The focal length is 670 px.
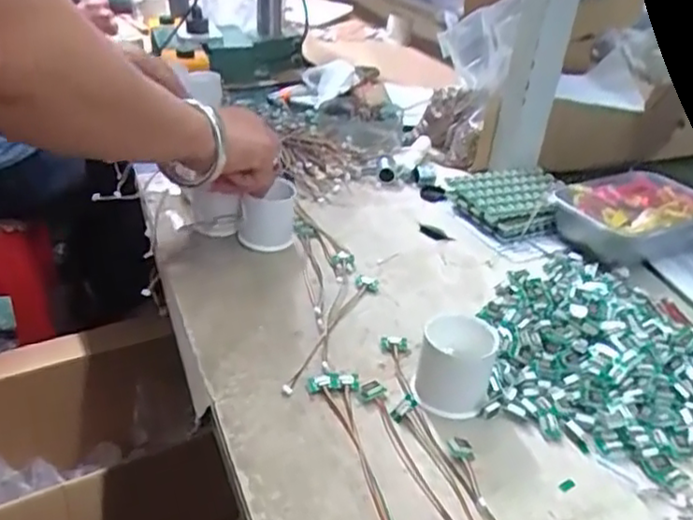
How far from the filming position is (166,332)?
1.09 metres

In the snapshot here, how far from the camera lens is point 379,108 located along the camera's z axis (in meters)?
0.94

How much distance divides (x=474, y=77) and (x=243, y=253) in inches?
15.63

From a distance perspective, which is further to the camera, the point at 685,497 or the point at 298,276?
the point at 298,276

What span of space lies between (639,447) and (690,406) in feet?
0.20

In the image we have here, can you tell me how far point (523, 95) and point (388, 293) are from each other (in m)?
0.29

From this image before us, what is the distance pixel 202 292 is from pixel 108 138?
185 millimetres

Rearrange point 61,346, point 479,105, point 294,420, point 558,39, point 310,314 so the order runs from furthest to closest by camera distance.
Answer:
point 61,346 → point 479,105 → point 558,39 → point 310,314 → point 294,420

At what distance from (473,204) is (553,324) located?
0.20 m

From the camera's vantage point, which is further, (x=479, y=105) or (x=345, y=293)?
(x=479, y=105)

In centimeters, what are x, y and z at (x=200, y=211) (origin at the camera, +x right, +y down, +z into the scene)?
(-13.4, -4.4, 60.8)

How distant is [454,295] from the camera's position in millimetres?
585

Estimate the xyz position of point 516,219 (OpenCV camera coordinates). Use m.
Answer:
(0.169, -0.040, 0.672)

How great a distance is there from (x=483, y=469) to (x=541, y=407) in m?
0.07

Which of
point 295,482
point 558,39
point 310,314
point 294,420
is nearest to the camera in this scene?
point 295,482

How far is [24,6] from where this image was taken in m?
0.32

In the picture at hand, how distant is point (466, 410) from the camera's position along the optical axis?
46.4 centimetres

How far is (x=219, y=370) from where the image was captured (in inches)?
18.89

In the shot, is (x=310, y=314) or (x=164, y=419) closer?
(x=310, y=314)

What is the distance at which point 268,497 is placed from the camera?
15.36 inches

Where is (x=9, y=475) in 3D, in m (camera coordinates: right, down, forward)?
(-0.524, 0.336, 1.012)

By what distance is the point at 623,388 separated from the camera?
0.48 metres

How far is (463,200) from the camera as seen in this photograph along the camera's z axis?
0.71 metres
